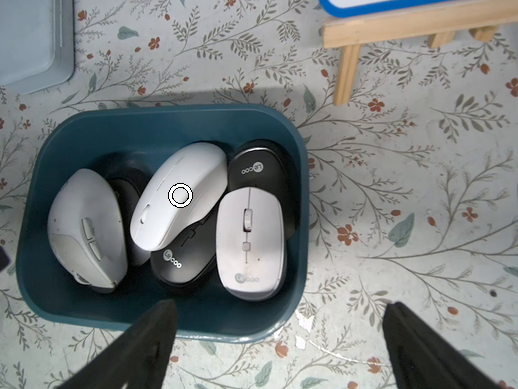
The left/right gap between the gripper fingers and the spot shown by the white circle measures 0.09 m to the left.
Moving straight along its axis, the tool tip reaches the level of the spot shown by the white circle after 0.11 m.
